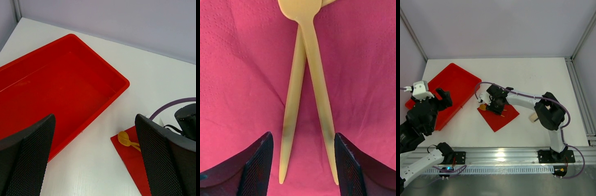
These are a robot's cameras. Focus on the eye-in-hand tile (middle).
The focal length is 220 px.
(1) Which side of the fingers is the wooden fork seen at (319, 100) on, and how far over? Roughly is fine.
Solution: right 1 cm
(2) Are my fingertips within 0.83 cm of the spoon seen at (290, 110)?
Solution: no
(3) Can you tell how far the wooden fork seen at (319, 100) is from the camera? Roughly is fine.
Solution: ~14 cm
